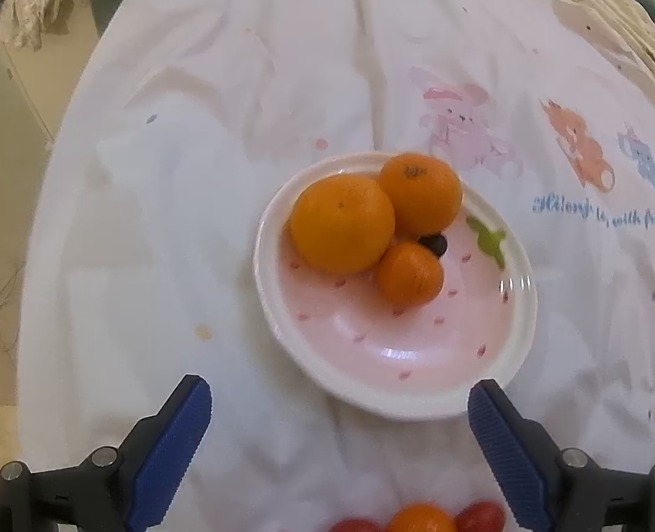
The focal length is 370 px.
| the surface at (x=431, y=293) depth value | 220 millimeters |
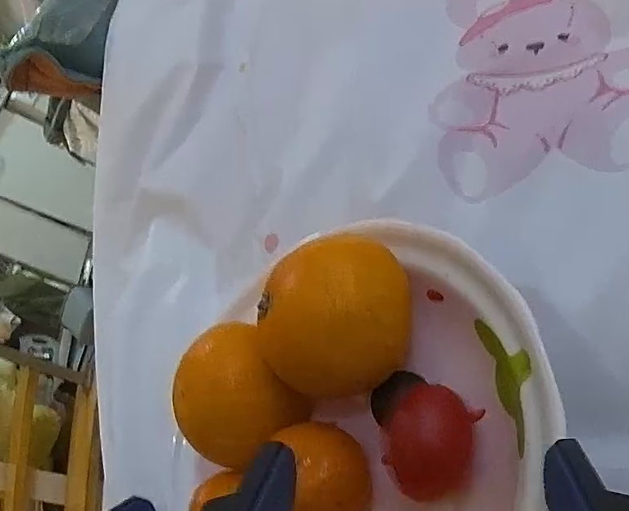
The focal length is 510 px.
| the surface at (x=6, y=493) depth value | 1296 millimeters |
